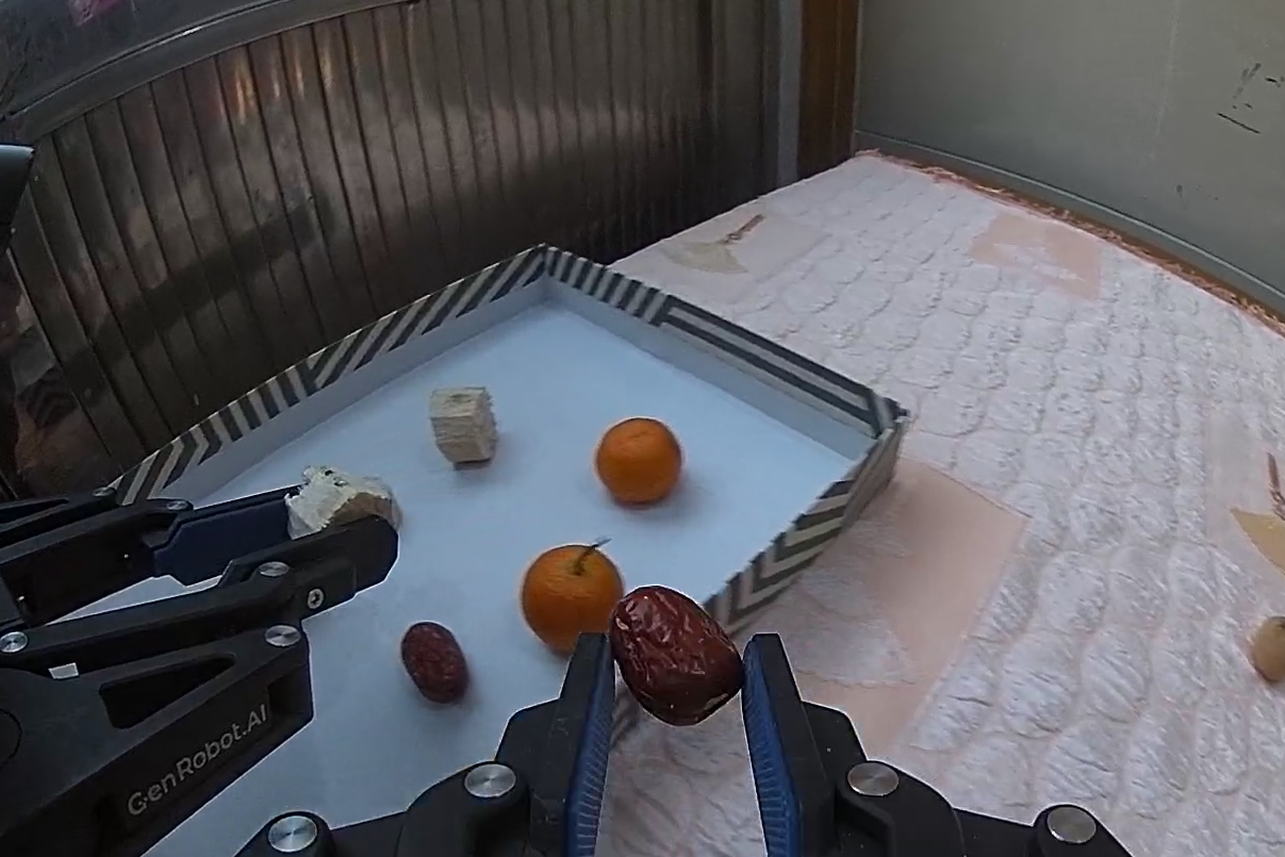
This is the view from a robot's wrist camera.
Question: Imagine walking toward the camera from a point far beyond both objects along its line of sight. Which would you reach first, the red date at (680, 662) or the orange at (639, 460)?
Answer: The orange

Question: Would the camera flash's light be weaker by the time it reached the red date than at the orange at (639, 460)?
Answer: No

